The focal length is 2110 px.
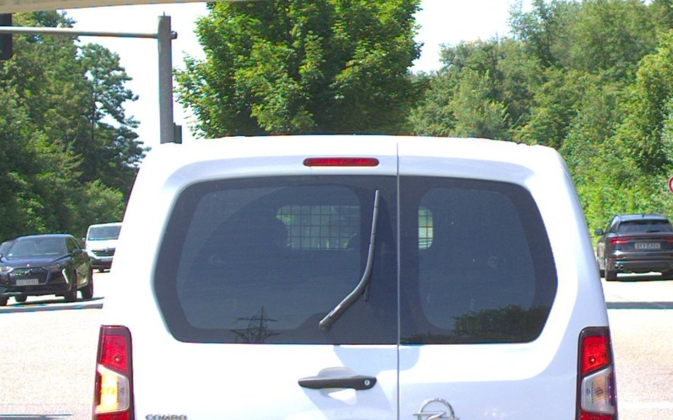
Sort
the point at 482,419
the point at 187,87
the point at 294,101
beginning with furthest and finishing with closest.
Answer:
the point at 294,101 → the point at 187,87 → the point at 482,419

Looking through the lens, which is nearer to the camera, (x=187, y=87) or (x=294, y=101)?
(x=187, y=87)

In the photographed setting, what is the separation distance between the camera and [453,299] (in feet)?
21.9

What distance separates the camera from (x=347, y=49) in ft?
159

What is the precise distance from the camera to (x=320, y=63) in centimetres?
4869

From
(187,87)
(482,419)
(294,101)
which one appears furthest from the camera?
(294,101)

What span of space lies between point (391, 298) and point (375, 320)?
9cm

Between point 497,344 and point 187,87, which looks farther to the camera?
point 187,87

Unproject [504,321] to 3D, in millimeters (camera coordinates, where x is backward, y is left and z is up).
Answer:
(-7105, -566, -372)

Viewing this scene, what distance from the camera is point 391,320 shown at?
21.7 feet

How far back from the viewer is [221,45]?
5113cm

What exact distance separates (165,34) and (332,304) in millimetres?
34552

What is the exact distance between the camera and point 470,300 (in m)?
6.76

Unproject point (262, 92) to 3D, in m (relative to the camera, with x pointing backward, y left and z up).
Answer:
(-48.49, 1.69, 2.69)

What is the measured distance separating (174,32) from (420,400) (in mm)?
36003

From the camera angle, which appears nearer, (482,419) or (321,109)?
(482,419)

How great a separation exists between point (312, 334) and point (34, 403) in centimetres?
1187

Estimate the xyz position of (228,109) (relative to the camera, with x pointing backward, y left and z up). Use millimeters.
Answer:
(-50115, 2558, 2364)

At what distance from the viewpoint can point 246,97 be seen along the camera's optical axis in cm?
4885

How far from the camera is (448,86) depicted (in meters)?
50.0

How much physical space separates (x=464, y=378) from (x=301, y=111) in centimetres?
4182

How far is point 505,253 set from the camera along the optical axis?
6.88 metres

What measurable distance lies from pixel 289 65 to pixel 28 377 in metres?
28.2
